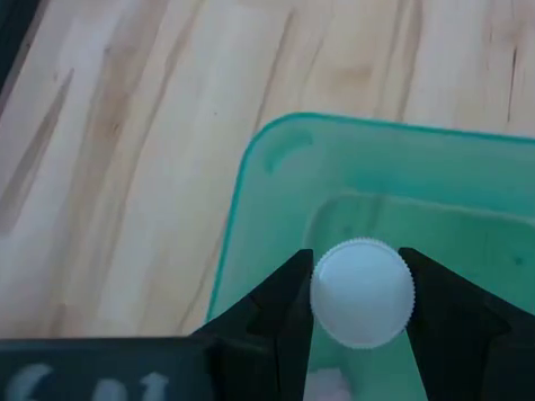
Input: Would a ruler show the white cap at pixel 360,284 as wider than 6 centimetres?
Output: No.
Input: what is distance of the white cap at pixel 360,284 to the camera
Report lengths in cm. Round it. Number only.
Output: 9
